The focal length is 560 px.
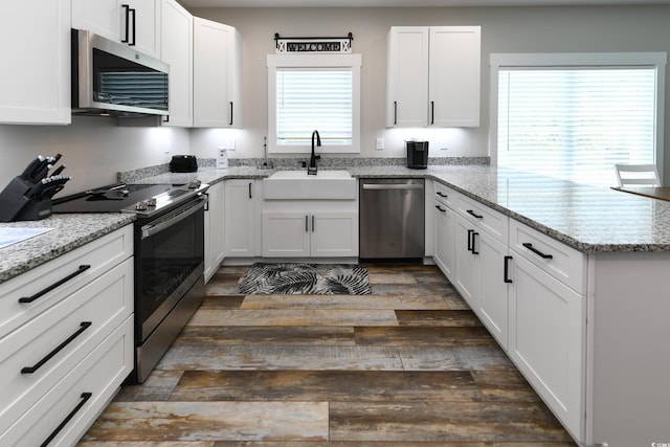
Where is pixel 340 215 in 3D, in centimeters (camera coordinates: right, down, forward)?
(5, -7, 487)

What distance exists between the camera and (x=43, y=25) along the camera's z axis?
217 centimetres

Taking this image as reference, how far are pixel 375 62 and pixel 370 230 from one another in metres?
1.68

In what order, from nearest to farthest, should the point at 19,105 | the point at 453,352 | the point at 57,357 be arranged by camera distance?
1. the point at 57,357
2. the point at 19,105
3. the point at 453,352

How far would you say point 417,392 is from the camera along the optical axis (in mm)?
2447

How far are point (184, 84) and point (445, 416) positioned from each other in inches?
132

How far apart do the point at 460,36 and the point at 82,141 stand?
11.1 ft

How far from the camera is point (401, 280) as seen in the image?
4465 mm

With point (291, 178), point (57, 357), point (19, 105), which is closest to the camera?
point (57, 357)

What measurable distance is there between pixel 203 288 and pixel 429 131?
9.13ft

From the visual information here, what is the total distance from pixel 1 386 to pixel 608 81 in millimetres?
5694

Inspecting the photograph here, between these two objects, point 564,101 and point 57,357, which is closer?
point 57,357

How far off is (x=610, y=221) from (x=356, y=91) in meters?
3.58

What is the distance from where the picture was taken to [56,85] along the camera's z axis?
2.28m

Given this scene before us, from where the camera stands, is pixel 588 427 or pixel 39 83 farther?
pixel 39 83

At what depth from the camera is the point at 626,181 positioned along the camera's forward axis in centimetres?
471

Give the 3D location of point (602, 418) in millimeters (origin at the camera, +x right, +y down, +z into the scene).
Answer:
(866, 630, 1797)

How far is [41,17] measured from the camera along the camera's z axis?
215cm

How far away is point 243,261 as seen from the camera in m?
5.00

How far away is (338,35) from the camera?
5324mm

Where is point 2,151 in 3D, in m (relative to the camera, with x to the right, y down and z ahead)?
(-1.46, -0.32, 2.44)

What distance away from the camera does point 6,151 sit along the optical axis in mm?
2465
